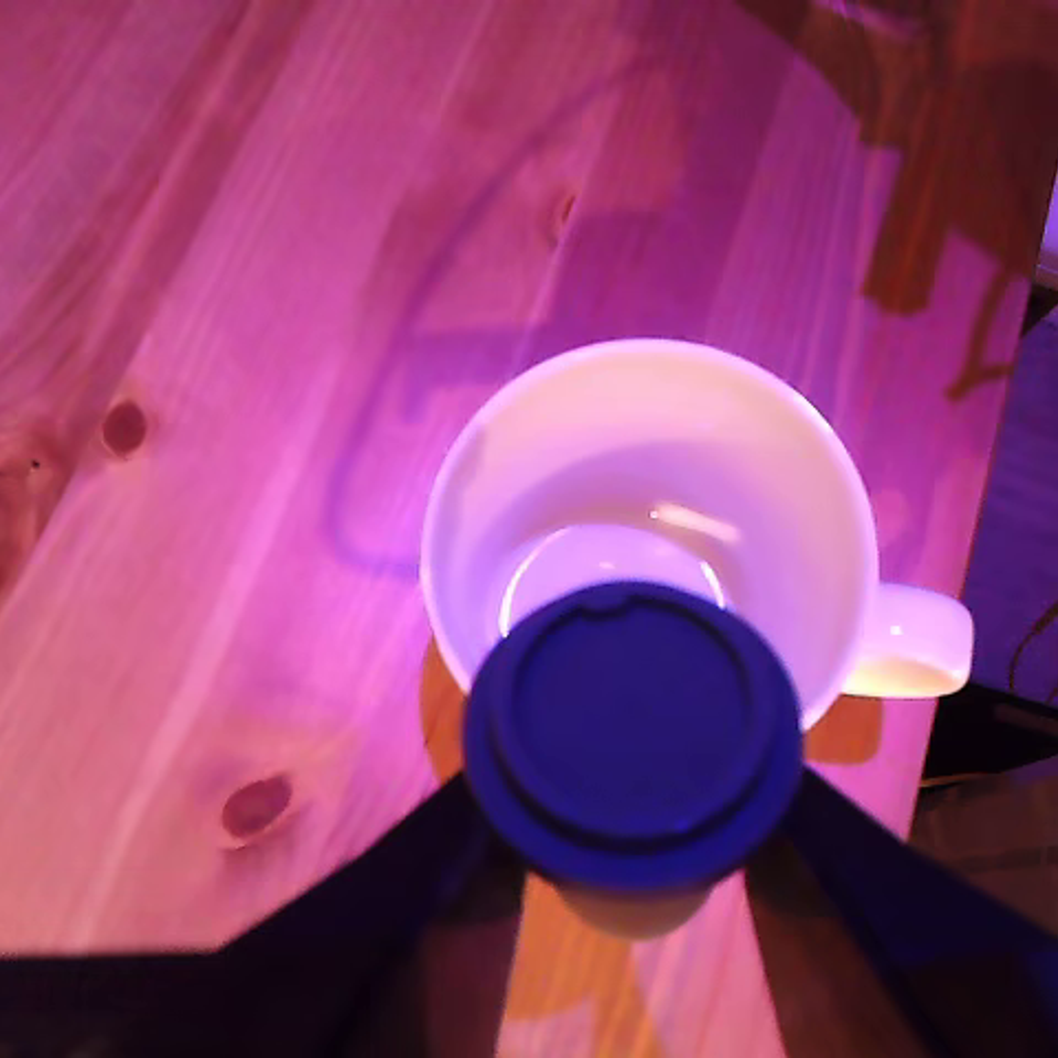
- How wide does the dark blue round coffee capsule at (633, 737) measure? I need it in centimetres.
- Roughly 2.9 cm
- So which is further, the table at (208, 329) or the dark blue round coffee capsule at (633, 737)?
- The table
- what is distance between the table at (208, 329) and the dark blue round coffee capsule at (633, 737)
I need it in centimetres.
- Roughly 22.2 cm
